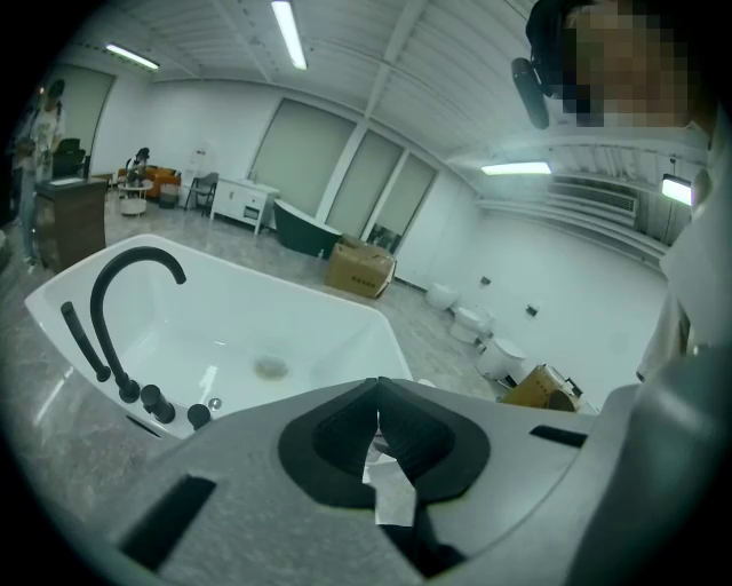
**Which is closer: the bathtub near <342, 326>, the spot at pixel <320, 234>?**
the bathtub near <342, 326>

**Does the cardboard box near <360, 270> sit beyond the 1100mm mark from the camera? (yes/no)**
yes

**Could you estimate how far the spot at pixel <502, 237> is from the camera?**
approximately 299.6cm

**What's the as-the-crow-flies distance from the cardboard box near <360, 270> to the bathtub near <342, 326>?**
approximately 139.9cm

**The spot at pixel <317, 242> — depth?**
approximately 280.9cm

